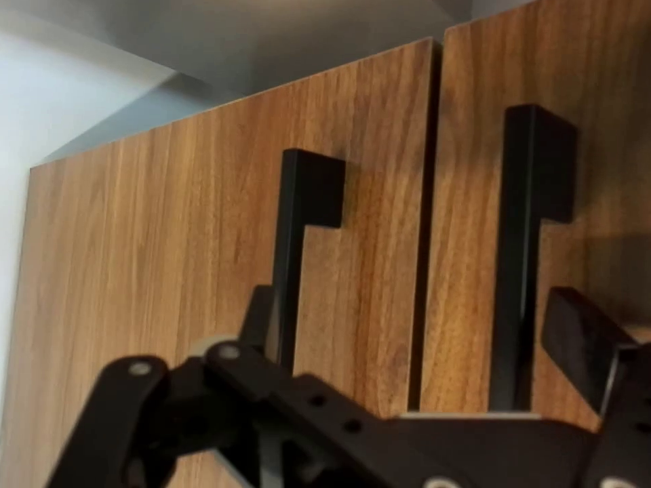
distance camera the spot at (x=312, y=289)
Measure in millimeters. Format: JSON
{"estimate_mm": 251}

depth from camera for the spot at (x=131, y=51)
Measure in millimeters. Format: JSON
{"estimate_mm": 618}

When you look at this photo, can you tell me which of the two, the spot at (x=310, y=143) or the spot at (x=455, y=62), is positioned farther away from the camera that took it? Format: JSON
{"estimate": "spot at (x=310, y=143)"}

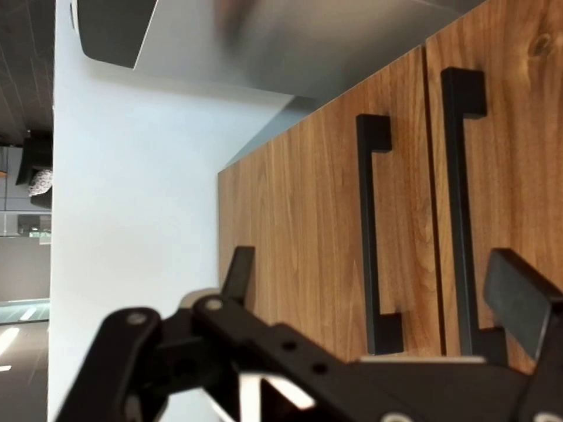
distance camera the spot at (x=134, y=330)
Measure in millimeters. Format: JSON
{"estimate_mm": 102}

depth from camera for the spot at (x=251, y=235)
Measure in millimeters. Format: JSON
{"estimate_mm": 722}

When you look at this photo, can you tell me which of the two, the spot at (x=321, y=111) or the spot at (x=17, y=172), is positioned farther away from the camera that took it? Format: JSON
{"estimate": "spot at (x=17, y=172)"}

